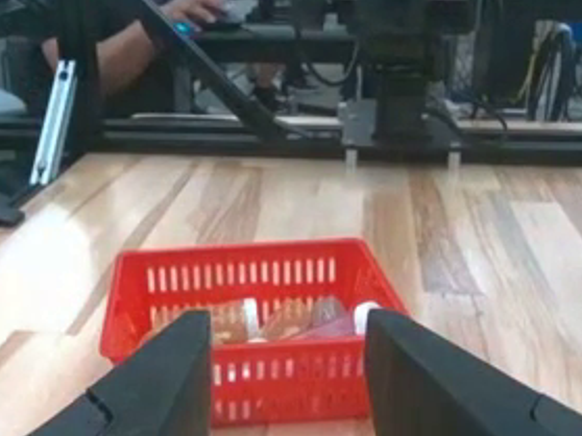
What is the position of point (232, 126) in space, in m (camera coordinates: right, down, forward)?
(-0.072, -0.110, 0.814)

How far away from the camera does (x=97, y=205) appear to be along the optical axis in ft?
2.097

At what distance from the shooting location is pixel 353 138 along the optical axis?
75.7 cm

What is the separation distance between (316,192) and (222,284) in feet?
0.882

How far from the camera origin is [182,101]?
87.3cm

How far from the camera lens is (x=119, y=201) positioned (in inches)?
25.64

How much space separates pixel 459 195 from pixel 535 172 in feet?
0.359

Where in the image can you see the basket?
[257,326]

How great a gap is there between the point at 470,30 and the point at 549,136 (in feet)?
0.925

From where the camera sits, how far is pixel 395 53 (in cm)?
70.7

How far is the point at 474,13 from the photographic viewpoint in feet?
1.808

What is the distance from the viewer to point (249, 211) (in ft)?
2.071

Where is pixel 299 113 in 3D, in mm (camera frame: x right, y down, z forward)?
(9, -135, 883)

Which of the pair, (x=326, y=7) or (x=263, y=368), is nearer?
(x=263, y=368)

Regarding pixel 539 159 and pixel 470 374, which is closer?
pixel 470 374

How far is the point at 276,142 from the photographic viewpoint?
78.0 centimetres

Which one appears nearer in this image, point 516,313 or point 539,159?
point 516,313
